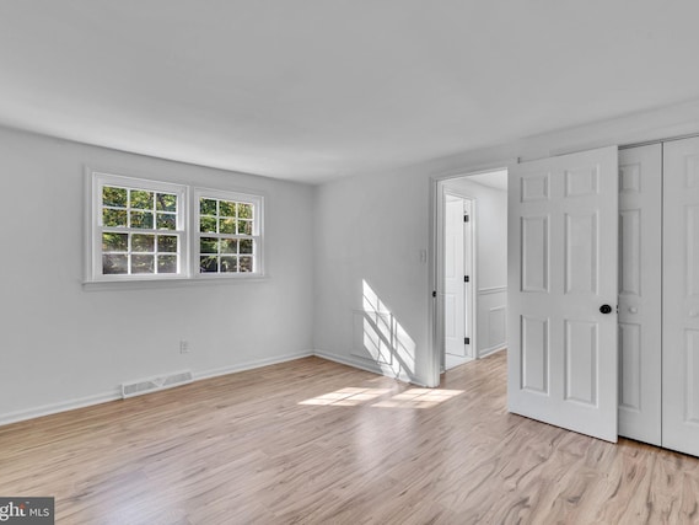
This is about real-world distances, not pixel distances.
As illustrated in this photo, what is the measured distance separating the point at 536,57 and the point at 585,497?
2432 millimetres

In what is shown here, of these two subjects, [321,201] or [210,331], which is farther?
[321,201]

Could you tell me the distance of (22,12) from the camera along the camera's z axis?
1699 millimetres

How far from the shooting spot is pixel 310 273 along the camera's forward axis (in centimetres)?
546

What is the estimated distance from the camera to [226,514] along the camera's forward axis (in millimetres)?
2049

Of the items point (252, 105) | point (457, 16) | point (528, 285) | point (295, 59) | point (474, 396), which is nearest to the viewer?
point (457, 16)

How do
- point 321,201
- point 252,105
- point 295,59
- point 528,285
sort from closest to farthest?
point 295,59 < point 252,105 < point 528,285 < point 321,201

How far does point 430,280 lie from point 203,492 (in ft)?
9.07

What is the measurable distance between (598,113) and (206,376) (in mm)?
4493

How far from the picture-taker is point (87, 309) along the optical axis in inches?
143

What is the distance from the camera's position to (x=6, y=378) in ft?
10.6

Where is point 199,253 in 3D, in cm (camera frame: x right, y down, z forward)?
(-169, -10, 440)

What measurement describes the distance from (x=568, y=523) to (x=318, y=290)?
12.9 feet

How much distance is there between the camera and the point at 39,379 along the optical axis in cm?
339

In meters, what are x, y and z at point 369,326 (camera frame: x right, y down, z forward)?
(0.25, 0.79, 4.74)

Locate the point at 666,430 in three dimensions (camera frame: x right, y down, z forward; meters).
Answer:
(2.22, 1.17, 2.61)

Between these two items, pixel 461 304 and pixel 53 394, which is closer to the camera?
pixel 53 394

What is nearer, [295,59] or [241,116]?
[295,59]

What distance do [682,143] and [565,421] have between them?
7.16 ft

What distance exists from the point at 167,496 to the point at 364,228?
10.9ft

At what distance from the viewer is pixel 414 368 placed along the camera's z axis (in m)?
4.22

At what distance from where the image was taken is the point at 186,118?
9.62 feet

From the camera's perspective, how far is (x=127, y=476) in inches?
95.8
